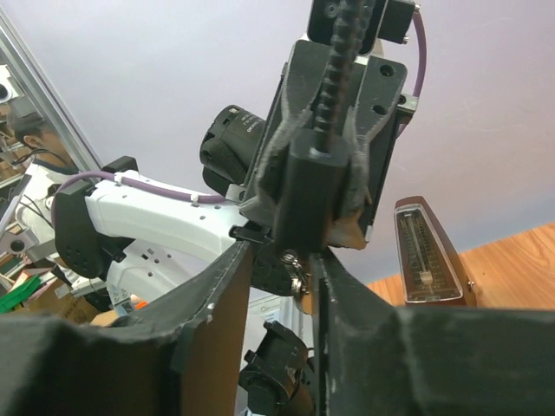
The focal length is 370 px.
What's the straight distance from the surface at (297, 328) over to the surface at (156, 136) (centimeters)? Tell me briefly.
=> Just about 43 centimetres.
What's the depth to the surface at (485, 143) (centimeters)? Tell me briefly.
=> Roughly 64 centimetres.
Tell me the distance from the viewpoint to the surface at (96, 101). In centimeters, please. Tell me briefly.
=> Maybe 67 centimetres.
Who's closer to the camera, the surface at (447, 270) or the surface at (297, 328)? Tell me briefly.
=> The surface at (447, 270) is closer.
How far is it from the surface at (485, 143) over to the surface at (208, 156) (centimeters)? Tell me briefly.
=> Somewhere around 55 centimetres.
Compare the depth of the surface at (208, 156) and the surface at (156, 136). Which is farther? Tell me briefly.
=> The surface at (156, 136) lies farther out.
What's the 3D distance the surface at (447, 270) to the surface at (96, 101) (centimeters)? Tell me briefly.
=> Somewhere around 64 centimetres.
